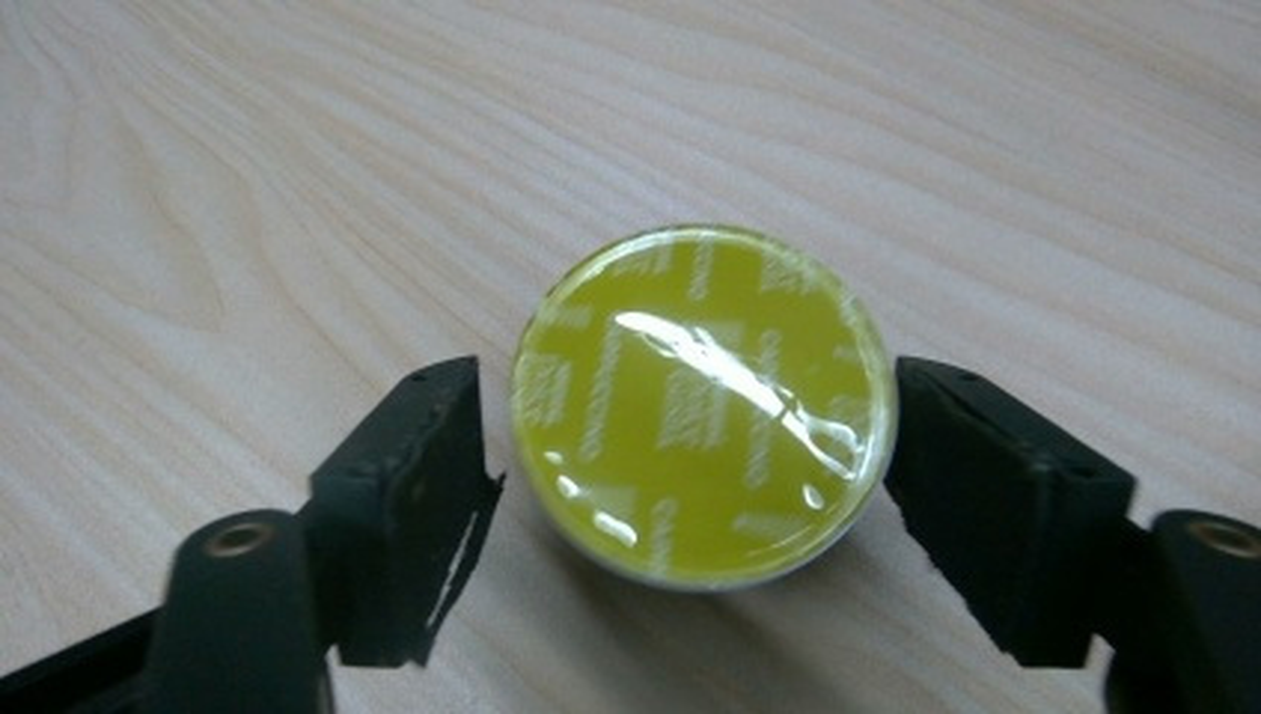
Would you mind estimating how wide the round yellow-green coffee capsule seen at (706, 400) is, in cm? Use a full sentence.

The round yellow-green coffee capsule seen at (706, 400) measures 5cm across.

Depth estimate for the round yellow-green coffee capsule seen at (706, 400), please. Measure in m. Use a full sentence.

From the lens, the round yellow-green coffee capsule seen at (706, 400) is about 0.08m away.

